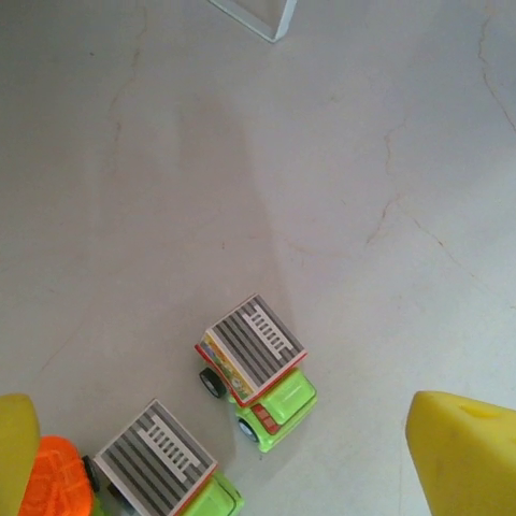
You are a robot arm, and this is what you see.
To get rid of the orange-topped toy at column 61, row 486 with a single half-width crop, which side should I cut away, right or left?

left

After applying np.flipud to the image, which would appear higher, the white shelf leg at column 257, row 16 or the orange-topped toy at column 61, row 486?

the orange-topped toy

If this photo were flipped top-to-bottom, would the orange-topped toy at column 61, row 486 appear to the left or right of the white shelf leg at column 257, row 16?

left

